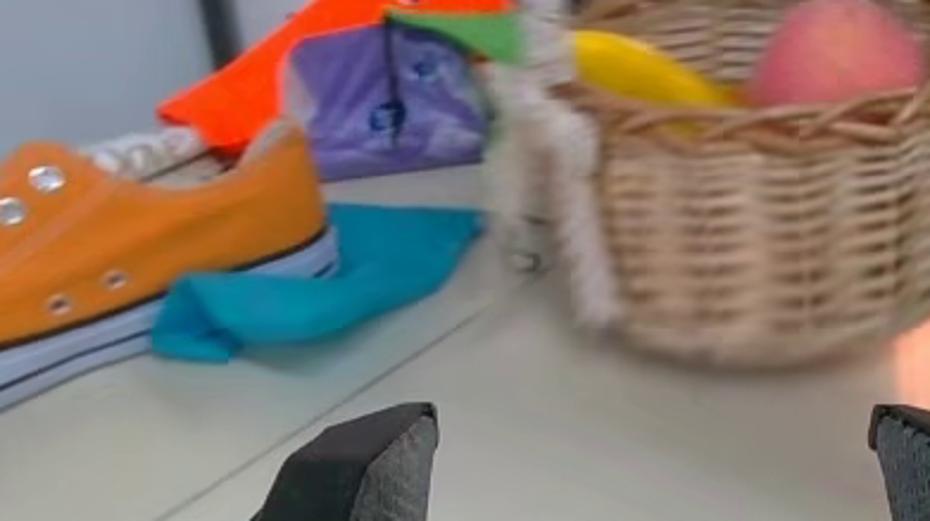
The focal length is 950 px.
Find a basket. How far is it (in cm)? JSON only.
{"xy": [726, 236], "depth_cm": 31.4}
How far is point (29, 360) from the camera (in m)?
0.377
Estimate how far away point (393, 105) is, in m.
0.586
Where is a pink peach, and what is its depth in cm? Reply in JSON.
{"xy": [838, 46], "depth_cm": 34.7}
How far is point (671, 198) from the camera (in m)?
0.312
